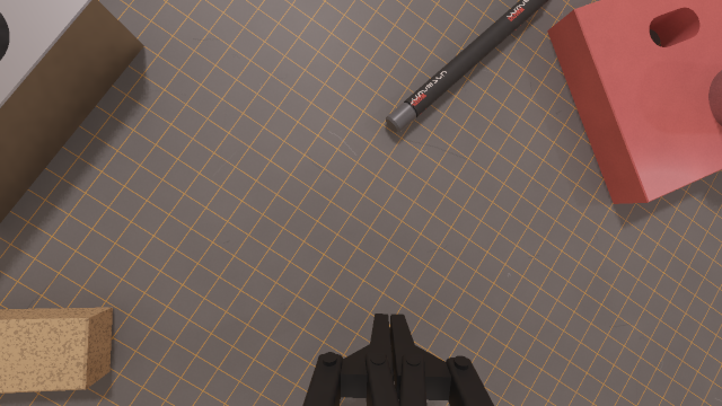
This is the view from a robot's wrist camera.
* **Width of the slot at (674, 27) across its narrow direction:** 1.6 centimeters
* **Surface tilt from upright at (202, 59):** 90 deg
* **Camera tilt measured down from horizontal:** 82 deg
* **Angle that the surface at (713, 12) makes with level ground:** 0 deg
